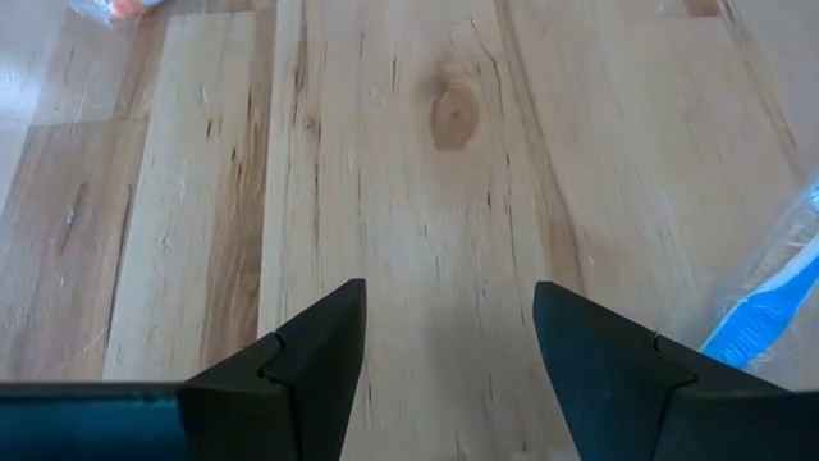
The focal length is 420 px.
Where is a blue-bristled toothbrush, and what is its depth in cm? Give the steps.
Position in the image: (749, 331)
Endpoints: (756, 290), (791, 319)
Size in the image = √((791 - 756)² + (319 - 290)²) = 45 px
Real size ≈ 1.1 cm
Distance from the camera = focal length × real size / size in the image = 420 × 1.1 / 45 = 10.3 cm
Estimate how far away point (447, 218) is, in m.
0.13
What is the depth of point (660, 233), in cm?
12.9
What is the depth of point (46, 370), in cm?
11.9
